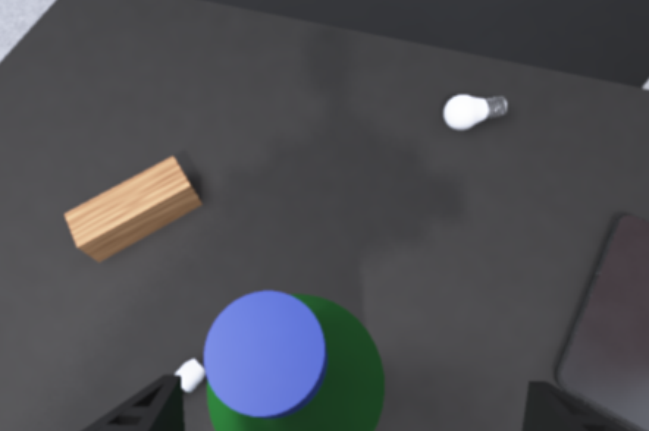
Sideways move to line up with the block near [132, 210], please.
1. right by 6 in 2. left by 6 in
2
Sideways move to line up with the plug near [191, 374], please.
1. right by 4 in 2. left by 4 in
2
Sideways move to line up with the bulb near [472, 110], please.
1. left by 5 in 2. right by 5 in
2
